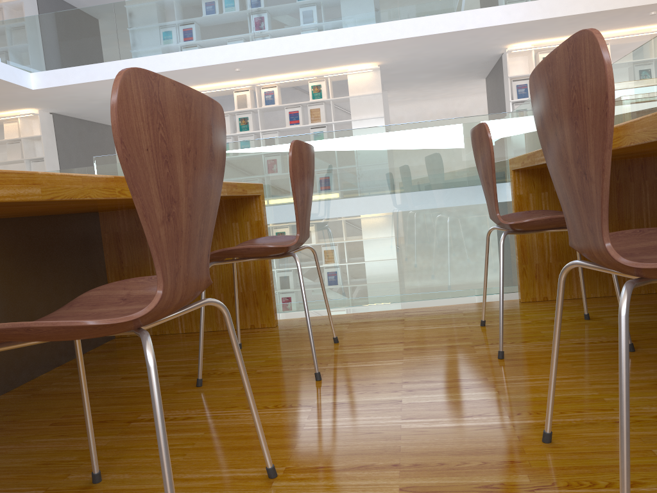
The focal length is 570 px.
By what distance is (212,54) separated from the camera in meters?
7.16

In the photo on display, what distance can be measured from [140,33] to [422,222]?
628 centimetres

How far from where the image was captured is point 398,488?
100 centimetres

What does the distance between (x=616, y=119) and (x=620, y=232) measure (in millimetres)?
1563

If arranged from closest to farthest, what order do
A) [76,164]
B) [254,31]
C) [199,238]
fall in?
[199,238] < [254,31] < [76,164]

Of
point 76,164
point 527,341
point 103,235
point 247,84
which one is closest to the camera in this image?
point 527,341

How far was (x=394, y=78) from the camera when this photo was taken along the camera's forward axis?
919 cm

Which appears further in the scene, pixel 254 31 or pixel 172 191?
pixel 254 31

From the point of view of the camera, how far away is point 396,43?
23.1 ft

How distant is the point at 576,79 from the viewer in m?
0.74

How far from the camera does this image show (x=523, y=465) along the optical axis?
3.39ft

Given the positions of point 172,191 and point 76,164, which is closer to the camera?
point 172,191

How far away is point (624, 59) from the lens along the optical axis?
3.03 m

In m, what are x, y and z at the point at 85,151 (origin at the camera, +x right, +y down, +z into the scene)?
(-4.29, -1.67, 10.02)

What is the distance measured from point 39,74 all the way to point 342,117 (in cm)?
499

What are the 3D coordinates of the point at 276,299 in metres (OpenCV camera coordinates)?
(-0.23, 0.23, 2.52)

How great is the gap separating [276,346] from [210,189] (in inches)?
49.5

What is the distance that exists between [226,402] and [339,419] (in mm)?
356

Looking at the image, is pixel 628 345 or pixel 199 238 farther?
pixel 199 238

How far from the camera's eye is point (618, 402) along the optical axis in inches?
50.1

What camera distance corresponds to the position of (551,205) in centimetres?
234

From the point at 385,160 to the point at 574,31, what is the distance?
6.18m

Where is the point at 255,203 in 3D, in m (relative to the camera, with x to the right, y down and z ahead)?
(-0.30, -0.18, 2.35)
